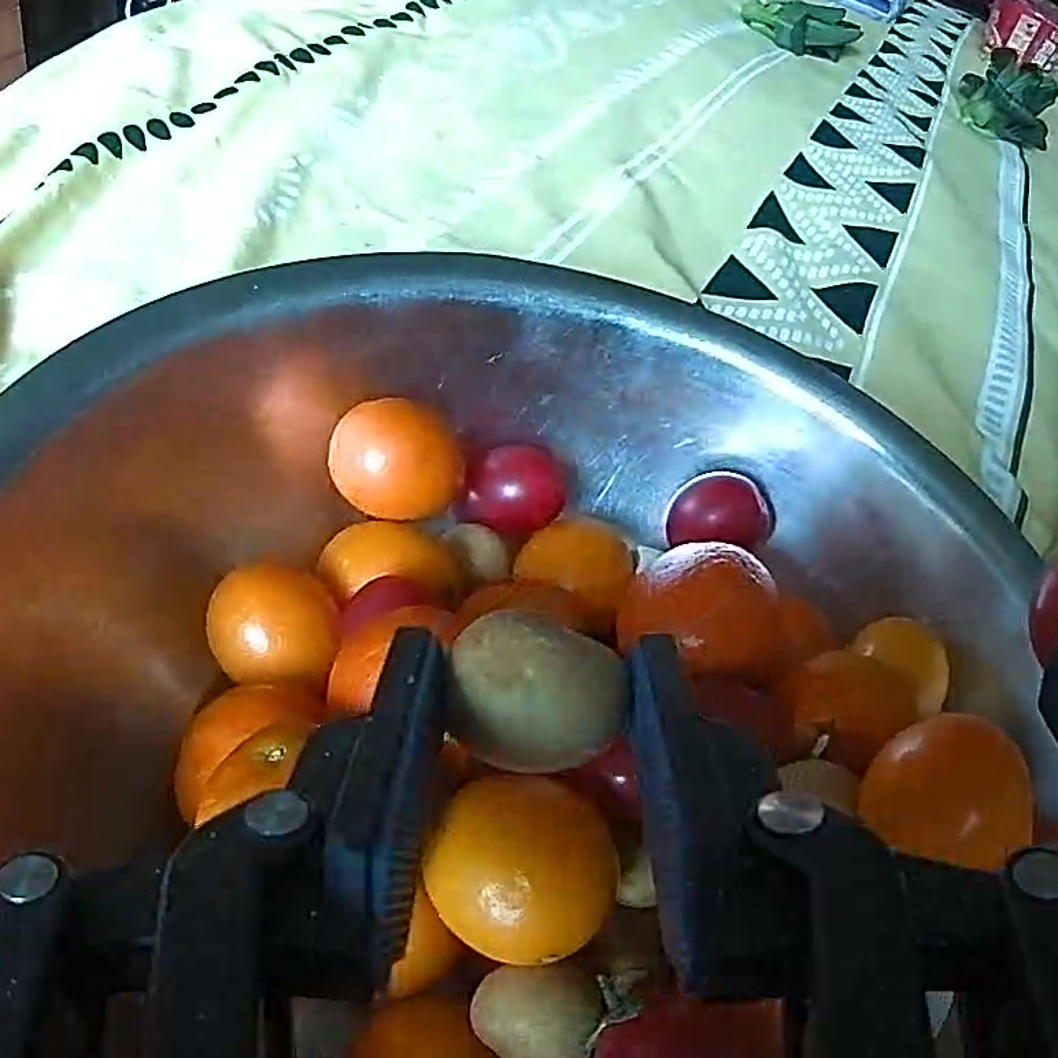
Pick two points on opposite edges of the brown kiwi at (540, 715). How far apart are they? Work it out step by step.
Physical size ≈ 2.3 cm
Endpoints: (530, 614), (547, 774)
Size in pixels = √((547 - 530)² + (774 - 614)²) = 161 px
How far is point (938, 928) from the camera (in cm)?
6.4
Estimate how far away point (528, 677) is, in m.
0.110
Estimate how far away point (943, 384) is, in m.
0.370
